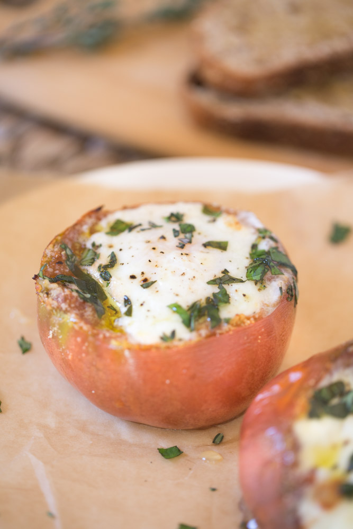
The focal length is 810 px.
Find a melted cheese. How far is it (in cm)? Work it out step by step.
Position in the image: (179, 267)
Edges: (86, 267), (290, 273)
Span in the image = √((290 − 86)² + (273 − 267)²) = 204 px
Actual span ≈ 6.2 cm
Depth = focal length × actual span ÷ span in the image = 810 × 6.2 ÷ 204 = 24.6 cm
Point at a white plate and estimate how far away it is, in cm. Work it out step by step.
Position in the image: (202, 175)
Edges: (79, 177), (323, 175)
Span in the image = √((323 − 79)² + (177 − 175)²) = 244 px
Actual span ≈ 10.3 cm
Depth = focal length × actual span ÷ span in the image = 810 × 10.3 ÷ 244 = 34.2 cm
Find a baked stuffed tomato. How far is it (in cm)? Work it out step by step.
Position in the image: (168, 310)
Edges: (38, 303), (292, 318)
Span in the image = √((292 − 38)² + (318 − 303)²) = 254 px
Actual span ≈ 7.5 cm
Depth = focal length × actual span ÷ span in the image = 810 × 7.5 ÷ 254 = 23.9 cm
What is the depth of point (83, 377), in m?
0.238
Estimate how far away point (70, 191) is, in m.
0.331
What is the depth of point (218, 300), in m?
0.235
